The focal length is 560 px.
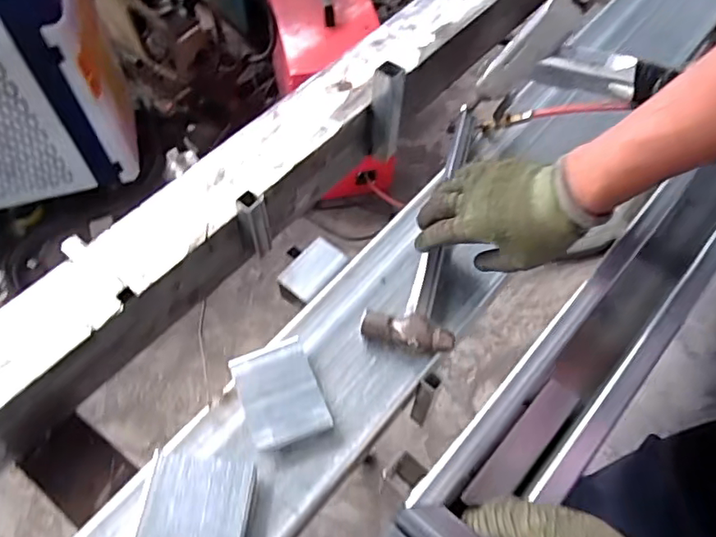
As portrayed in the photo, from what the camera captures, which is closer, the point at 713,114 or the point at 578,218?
the point at 713,114

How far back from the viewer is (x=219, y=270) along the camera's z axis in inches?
27.17

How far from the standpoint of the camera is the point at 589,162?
0.492 meters

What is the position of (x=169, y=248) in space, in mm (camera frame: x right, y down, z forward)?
(-215, -23, 626)

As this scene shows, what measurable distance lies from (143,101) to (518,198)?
154.7 cm

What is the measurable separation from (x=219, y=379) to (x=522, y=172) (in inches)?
38.13

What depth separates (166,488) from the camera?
0.502 meters

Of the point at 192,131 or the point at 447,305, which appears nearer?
the point at 447,305

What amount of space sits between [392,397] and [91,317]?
324mm

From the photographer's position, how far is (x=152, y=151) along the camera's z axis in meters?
1.582

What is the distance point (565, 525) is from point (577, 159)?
29.7 cm

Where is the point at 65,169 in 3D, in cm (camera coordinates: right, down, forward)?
(-75.3, -25.5, 139.0)

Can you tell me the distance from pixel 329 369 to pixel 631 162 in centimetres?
33.3

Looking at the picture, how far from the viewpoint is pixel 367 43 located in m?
0.804

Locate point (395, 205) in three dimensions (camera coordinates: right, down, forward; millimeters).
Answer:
(101, -174, 1572)

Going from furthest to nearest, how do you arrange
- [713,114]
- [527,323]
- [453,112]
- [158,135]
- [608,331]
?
[453,112], [158,135], [527,323], [608,331], [713,114]

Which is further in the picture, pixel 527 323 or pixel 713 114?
pixel 527 323

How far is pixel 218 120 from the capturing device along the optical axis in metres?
1.707

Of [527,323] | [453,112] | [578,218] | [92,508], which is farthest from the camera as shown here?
[453,112]

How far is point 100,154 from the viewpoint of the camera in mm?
1401

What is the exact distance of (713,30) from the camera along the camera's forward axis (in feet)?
2.904

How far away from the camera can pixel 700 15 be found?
0.920 metres

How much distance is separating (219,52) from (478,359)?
3.537 feet
